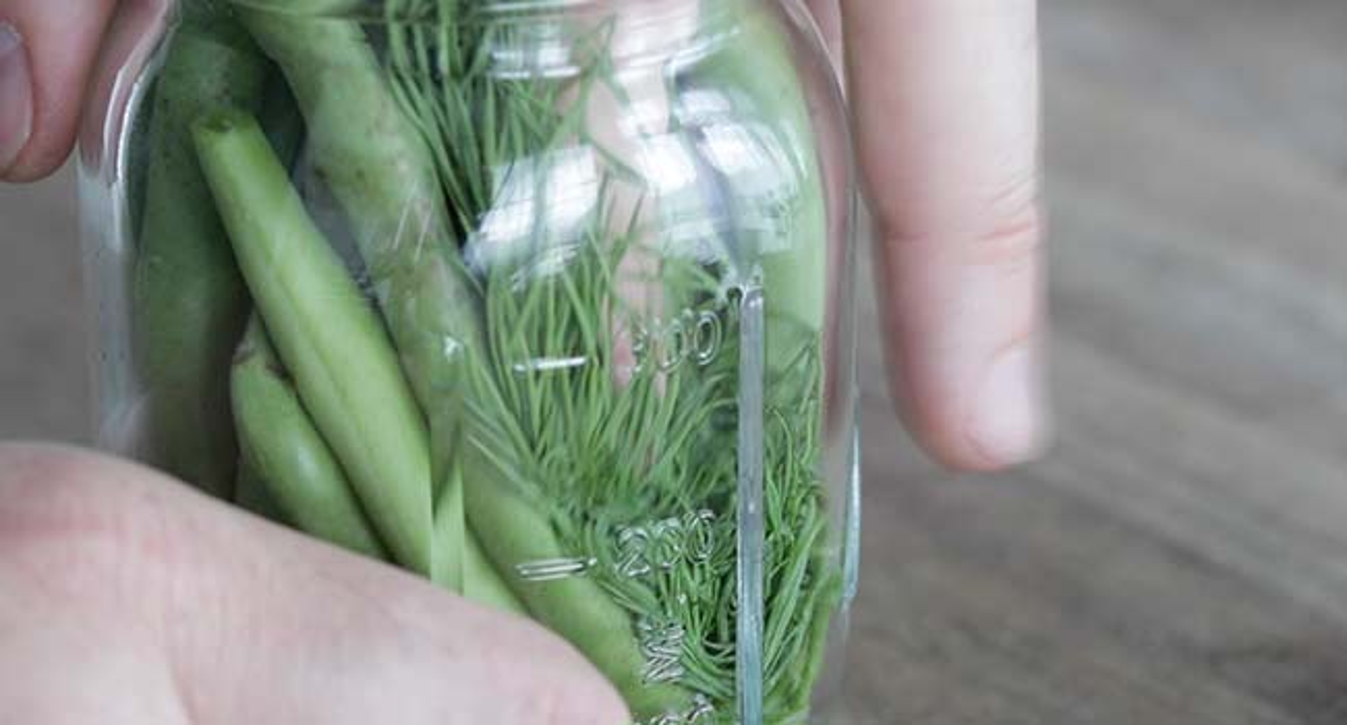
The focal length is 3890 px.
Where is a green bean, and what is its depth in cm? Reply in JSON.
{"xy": [322, 332], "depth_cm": 40.9}
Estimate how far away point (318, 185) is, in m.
0.41
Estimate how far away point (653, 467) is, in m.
0.42
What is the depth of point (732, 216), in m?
0.42
